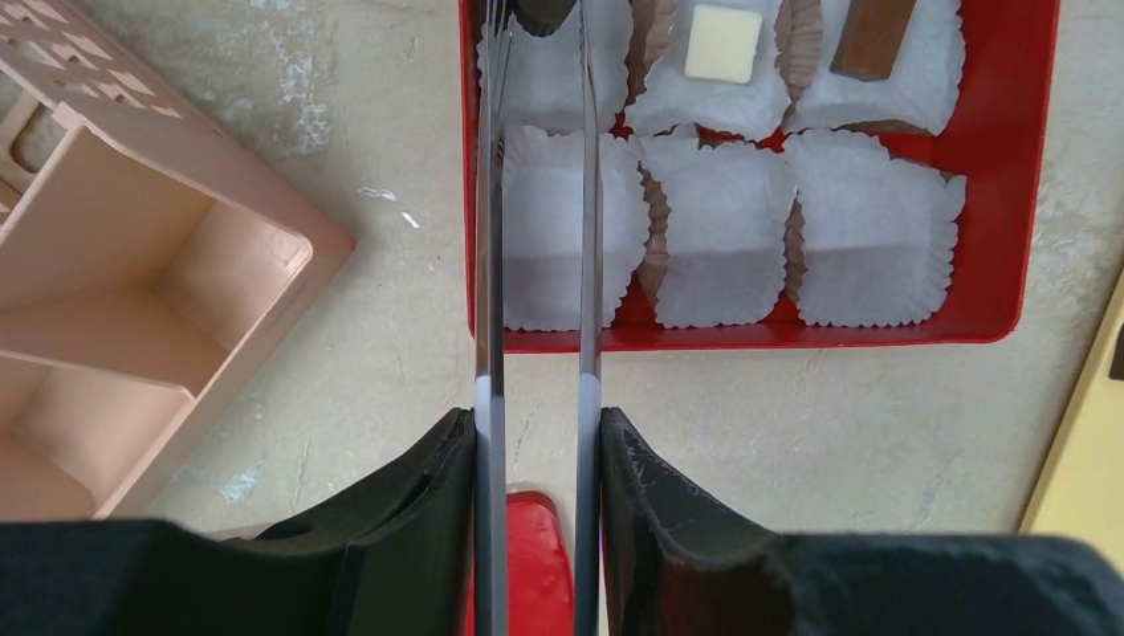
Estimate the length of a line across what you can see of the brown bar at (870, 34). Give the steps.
True size: about 2.4 cm
Endpoints: (843, 26), (900, 44)
Size in pixels = sqrt((900 - 843)^2 + (44 - 26)^2) = 60 px
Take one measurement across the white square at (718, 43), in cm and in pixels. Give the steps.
True size: about 2.7 cm
Endpoints: (690, 39), (755, 49)
Size in pixels = sqrt((755 - 690)^2 + (49 - 39)^2) = 66 px
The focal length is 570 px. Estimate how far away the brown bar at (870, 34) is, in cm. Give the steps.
Distance from the camera = focal length * true size / size in pixels = 570 * 2.4 / 60 = 22.8 cm
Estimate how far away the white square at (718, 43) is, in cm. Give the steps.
Distance from the camera = focal length * true size / size in pixels = 570 * 2.7 / 66 = 23.3 cm
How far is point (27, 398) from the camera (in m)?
0.242
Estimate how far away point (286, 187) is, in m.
0.249
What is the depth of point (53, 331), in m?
0.202
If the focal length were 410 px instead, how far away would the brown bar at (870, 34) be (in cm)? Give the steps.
Distance from the camera = focal length * true size / size in pixels = 410 * 2.4 / 60 = 16.4 cm
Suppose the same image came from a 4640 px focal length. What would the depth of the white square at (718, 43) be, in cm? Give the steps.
Distance from the camera = focal length * true size / size in pixels = 4640 * 2.7 / 66 = 189.8 cm
